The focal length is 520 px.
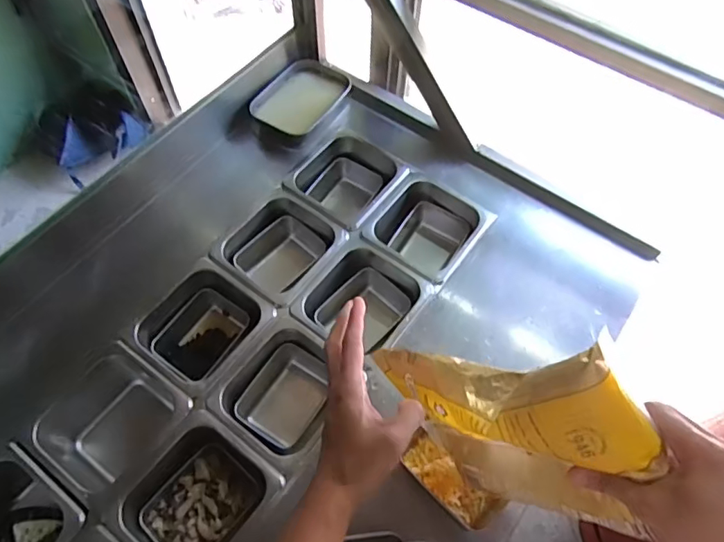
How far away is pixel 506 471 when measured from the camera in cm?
53.7

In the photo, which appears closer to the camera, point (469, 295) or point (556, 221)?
point (469, 295)

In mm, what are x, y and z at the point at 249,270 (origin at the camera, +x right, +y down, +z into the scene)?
(-192, -1, 896)

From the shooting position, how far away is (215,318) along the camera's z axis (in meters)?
0.867

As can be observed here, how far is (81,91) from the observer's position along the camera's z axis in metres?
1.731

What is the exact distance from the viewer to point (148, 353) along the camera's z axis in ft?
2.523

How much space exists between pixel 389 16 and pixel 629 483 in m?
0.734

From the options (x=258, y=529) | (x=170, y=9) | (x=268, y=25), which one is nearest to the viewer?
(x=258, y=529)

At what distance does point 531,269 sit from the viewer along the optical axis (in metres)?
0.830

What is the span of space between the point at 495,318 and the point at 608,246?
25.6 centimetres

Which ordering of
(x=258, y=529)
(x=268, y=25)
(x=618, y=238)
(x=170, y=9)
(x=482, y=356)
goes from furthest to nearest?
(x=268, y=25), (x=170, y=9), (x=618, y=238), (x=482, y=356), (x=258, y=529)

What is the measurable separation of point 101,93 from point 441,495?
1708 millimetres

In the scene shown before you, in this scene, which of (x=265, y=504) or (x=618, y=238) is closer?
(x=265, y=504)

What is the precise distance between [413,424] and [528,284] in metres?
0.458

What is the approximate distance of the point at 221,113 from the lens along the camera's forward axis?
3.235 ft

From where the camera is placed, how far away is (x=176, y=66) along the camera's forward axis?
6.099ft

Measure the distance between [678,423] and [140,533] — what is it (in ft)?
2.018

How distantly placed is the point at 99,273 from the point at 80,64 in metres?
1.191

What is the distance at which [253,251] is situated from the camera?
917 millimetres

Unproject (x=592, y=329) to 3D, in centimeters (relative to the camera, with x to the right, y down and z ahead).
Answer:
(34.7, 8.8, 78.6)

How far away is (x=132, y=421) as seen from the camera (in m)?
0.824

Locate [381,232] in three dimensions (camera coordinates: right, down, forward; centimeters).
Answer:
(3.3, -6.5, 88.3)

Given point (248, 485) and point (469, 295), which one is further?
point (469, 295)
